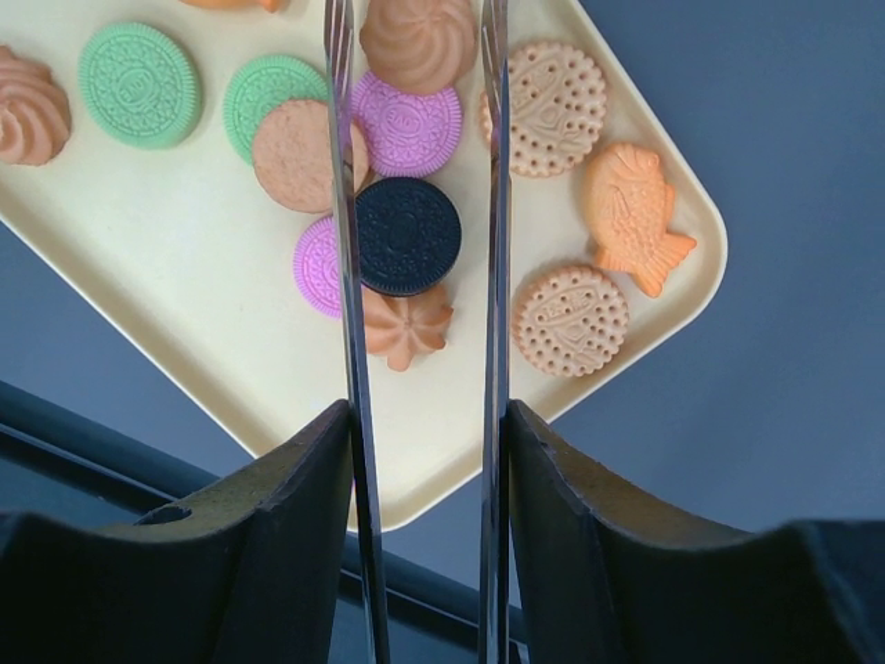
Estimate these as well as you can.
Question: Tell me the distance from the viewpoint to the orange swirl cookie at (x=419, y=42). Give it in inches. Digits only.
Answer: 7.4

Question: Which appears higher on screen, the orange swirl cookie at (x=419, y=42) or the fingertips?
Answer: the orange swirl cookie at (x=419, y=42)

